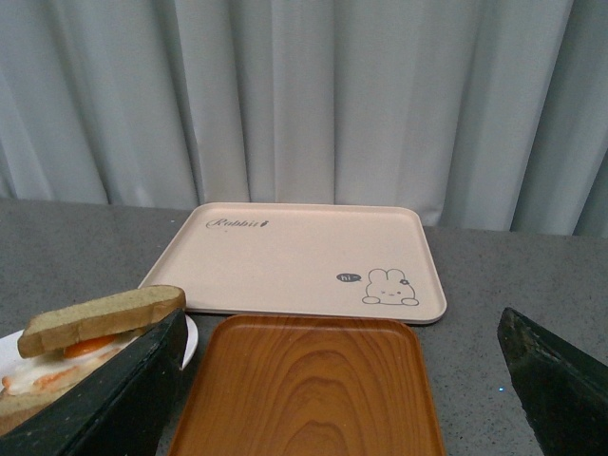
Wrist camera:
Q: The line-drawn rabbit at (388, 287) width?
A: ~5.8 centimetres
